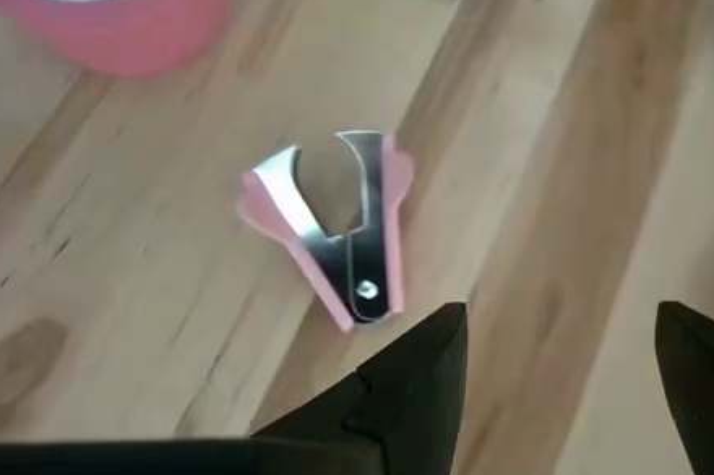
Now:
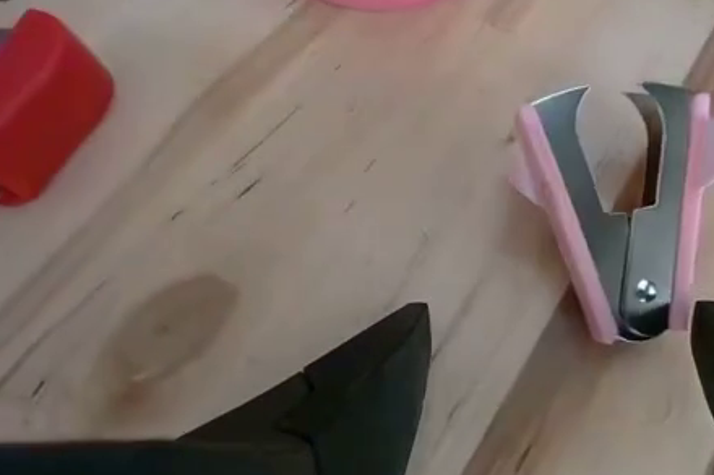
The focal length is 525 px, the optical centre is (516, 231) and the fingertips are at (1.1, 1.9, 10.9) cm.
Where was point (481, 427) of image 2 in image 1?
[257, 400]
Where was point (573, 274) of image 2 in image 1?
[312, 283]
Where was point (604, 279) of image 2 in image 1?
[335, 284]
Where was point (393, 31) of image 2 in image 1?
[162, 91]
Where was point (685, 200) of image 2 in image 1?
[384, 218]
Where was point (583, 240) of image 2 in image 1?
[312, 260]
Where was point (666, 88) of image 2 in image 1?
[359, 135]
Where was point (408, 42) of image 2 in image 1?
[175, 100]
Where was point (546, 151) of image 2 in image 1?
[269, 200]
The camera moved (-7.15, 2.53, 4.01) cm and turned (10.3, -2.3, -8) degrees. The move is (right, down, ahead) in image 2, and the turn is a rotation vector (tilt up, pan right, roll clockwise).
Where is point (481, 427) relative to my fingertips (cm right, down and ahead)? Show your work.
Same point in image 1: (257, 400)
Lens distortion: small
Corrected for the turn = (257, 400) rotated by (-10.3, 2.3, 8) degrees = (237, 467)
Disparity in x = 237 - 481 = -244 px
Pixels from centre = 237 - 516 = -279 px
Depth = (focal length · move right - pixels from centre · move ahead) / disparity = (525 · (-7.15) - (-279) · 4.01) / (-244) = (-3753.75 - (-1118.79)) / (-244) = -2634.96 / (-244) = 10.8 cm
Right of the camera = (x - centre x) · depth / focal length = (481 - 516) · 10.8 / 525 = -0.7 cm
Down from the camera = (y - centre y) · depth / focal length = (427 - 231) · 10.8 / 525 = 4.0 cm
Offset = (right, down, depth) - fingertips = (-0.7, 4.0, 10.8) - (1.1, 1.9, 10.9) = (-1.8, 2.1, -0.1) cm
Between the fingers? no
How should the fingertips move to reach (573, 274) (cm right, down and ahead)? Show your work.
Same point in image 1: (312, 283)
Lens distortion: small
Corrected for the turn = (312, 283) rotated by (-10.3, 2.3, 8) degrees = (318, 351)
Disparity in x = 318 - 573 = -255 px
Pixels from centre = 318 - 516 = -198 px
Depth = (focal length · move right - pixels from centre · move ahead) / disparity = (525 · (-7.15) - (-198) · 4.01) / (-255) = (-3753.75 - (-793.98)) / (-255) = -2959.77 / (-255) = 11.6 cm
Right of the camera = (x - centre x) · depth / focal length = (573 - 516) · 11.6 / 525 = 1.3 cm
Down from the camera = (y - centre y) · depth / focal length = (274 - 231) · 11.6 / 525 = 1.0 cm
Offset = (right, down, depth) - fingertips = (1.3, 1.0, 11.6) - (1.1, 1.9, 10.9) = (0.2, -0.9, 0.7) cm
Between the fingers? maybe
